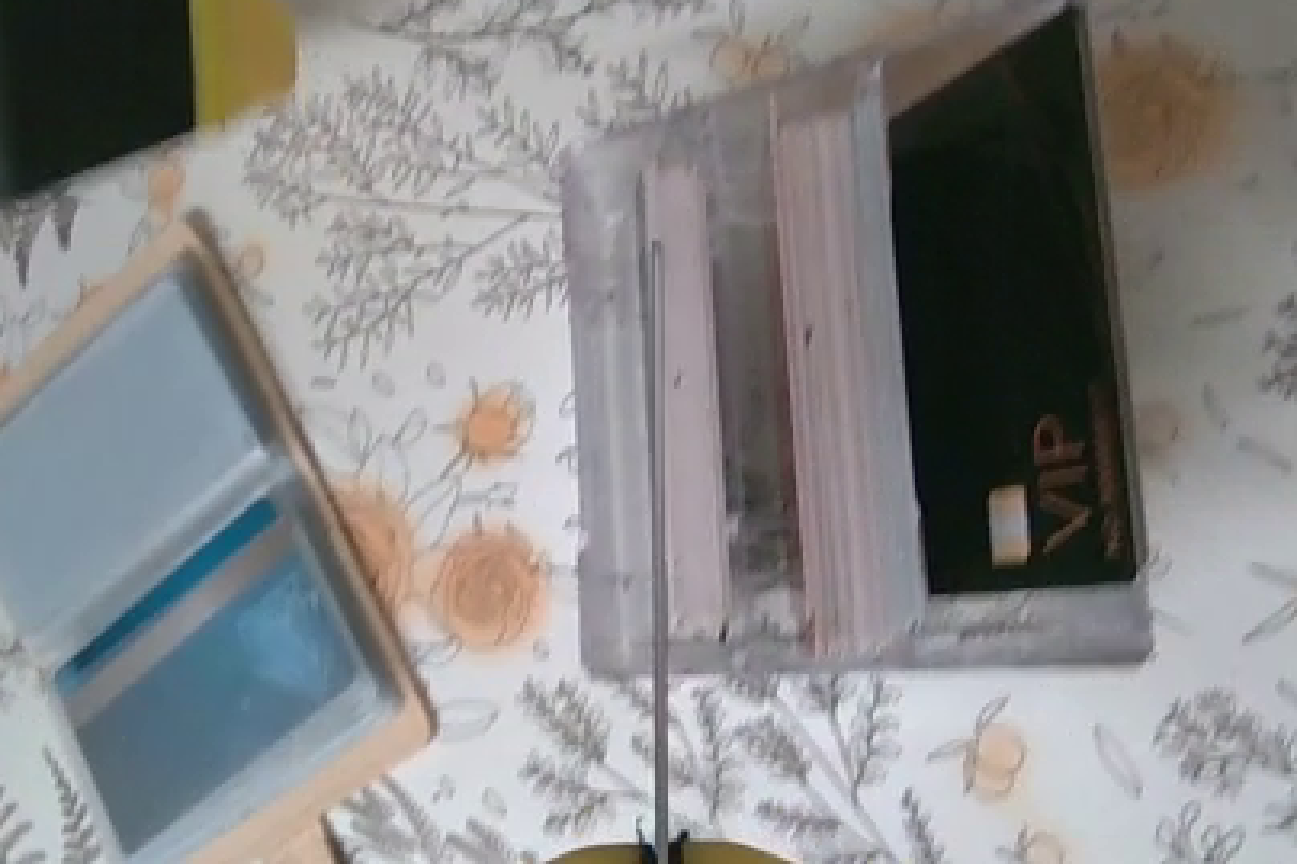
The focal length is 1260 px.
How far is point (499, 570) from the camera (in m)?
0.29
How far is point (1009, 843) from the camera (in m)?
0.24
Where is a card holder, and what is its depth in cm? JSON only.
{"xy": [897, 380], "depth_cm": 19.0}
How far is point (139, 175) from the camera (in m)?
0.36
